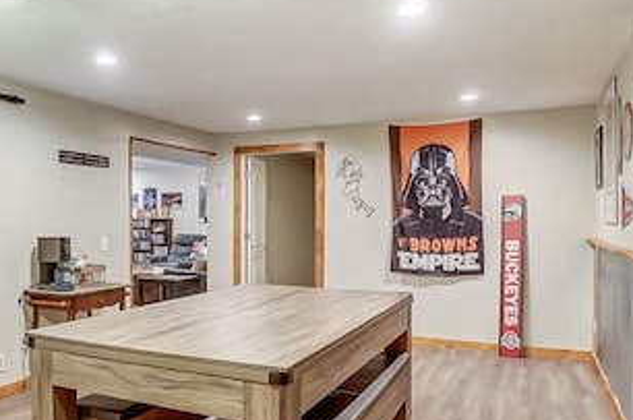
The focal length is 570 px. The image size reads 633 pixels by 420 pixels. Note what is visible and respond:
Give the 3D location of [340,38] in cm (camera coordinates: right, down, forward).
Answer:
(10, -94, 331)

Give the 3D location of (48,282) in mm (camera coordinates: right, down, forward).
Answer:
(-2077, 561, 4132)

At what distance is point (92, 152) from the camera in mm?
4705

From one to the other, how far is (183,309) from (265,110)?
2.77 m

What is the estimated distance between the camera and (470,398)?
14.0 ft

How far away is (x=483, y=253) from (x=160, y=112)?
3.35 meters

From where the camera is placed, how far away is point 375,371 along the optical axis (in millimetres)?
3305

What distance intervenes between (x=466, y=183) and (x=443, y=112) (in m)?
0.72

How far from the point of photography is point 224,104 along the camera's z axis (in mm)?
4969

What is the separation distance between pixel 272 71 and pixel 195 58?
0.58m

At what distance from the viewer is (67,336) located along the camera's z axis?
2.14 meters

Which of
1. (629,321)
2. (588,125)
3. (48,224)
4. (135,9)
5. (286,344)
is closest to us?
(286,344)

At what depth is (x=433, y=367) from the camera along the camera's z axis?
5112 millimetres

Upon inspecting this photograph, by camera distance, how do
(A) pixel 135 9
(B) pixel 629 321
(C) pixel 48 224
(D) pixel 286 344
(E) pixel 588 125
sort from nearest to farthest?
(D) pixel 286 344 < (A) pixel 135 9 < (B) pixel 629 321 < (C) pixel 48 224 < (E) pixel 588 125

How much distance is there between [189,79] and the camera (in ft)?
13.4

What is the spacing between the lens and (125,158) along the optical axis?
5.13 m

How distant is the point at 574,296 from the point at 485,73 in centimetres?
248

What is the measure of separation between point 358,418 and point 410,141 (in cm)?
402

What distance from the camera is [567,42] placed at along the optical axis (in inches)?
143

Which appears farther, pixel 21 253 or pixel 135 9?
pixel 21 253

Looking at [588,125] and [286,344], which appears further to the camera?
[588,125]

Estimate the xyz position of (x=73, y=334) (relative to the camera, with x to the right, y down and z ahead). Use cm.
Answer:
(-100, 51, 219)

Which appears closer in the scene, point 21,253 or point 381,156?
point 21,253
